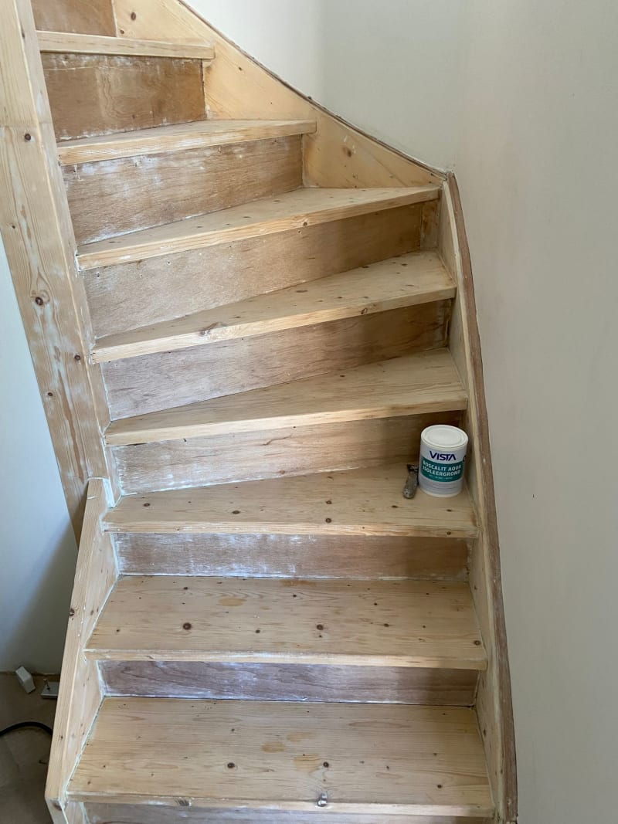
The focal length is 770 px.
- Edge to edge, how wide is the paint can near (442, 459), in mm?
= 96
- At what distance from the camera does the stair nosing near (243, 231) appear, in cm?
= 175.0
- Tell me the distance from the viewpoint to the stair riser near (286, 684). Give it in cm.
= 163.8
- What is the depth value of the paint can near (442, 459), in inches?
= 65.7
